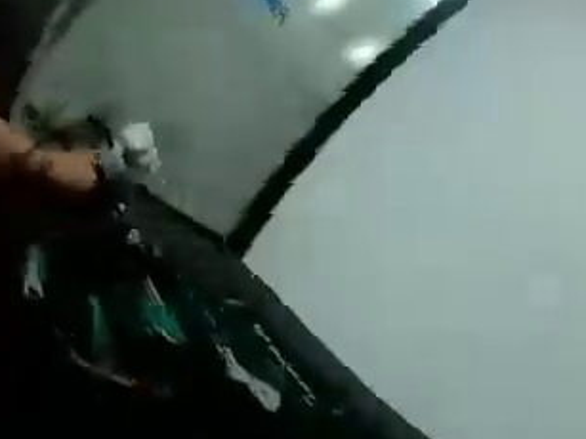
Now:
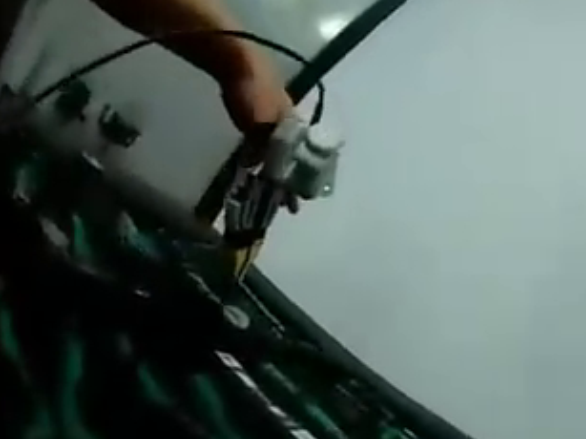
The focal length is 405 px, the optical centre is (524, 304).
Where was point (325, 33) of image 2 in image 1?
[356, 62]
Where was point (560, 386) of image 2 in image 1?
out of view
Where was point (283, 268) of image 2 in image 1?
[317, 306]
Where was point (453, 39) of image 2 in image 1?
[485, 69]
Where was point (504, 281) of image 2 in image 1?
[543, 329]
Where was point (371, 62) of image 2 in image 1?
[402, 92]
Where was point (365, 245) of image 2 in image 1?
[401, 287]
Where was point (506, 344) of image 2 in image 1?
[544, 394]
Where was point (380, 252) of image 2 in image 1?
[416, 296]
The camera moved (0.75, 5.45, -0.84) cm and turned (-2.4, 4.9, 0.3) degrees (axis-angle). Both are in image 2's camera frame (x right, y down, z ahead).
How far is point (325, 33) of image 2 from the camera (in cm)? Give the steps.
In image 1: (356, 62)
Lens distortion: too large to triangulate
Estimated depth ≈ 85.4 cm
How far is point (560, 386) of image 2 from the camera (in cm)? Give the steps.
In image 1: out of view, so can't triangulate
Estimated depth ≈ 64.3 cm
